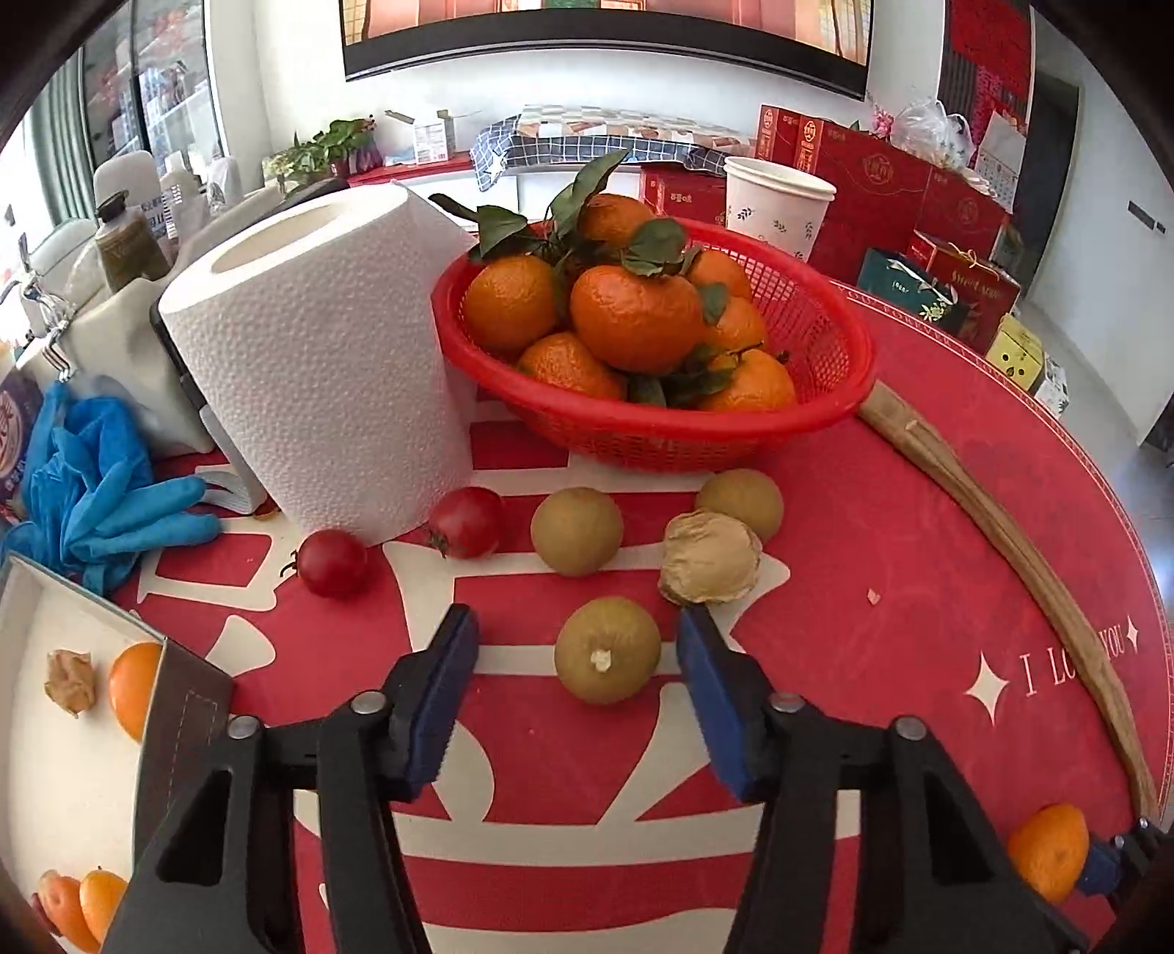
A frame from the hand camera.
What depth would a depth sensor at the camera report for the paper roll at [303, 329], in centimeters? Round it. The paper roll at [303, 329] sits about 8 centimeters away.
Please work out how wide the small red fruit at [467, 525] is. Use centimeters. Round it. 2 centimeters wide.
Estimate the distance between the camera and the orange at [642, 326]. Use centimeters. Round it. The orange at [642, 326] sits about 12 centimeters away.
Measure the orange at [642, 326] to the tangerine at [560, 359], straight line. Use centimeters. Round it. That's roughly 3 centimeters.
